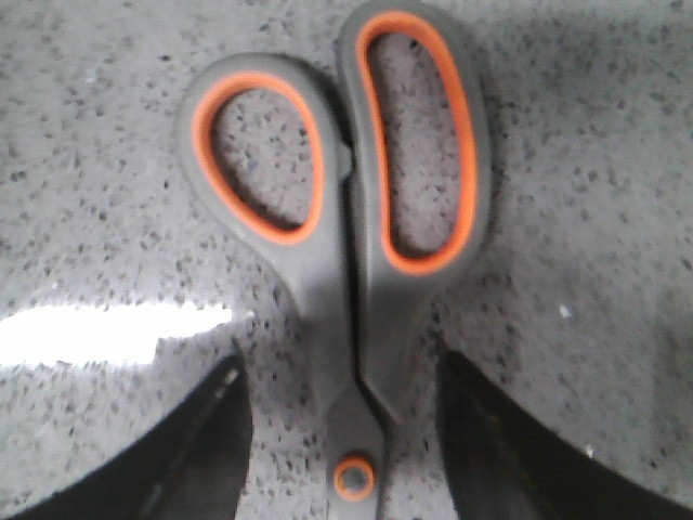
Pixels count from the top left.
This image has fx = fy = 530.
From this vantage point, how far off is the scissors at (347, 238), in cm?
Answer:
Around 13.4 centimeters.
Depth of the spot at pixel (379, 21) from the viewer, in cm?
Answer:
Around 12.9 centimeters.
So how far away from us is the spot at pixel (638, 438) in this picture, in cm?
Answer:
Around 14.5 centimeters.
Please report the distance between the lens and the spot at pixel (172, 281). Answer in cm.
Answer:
Around 13.8 centimeters.
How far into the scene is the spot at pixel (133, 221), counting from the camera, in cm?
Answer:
Around 13.7 centimeters.
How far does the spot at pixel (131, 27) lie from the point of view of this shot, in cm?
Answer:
Around 13.5 centimeters.
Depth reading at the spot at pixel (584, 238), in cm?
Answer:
Around 14.2 centimeters.
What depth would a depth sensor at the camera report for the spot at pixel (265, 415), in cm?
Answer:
Around 14.0 centimeters.
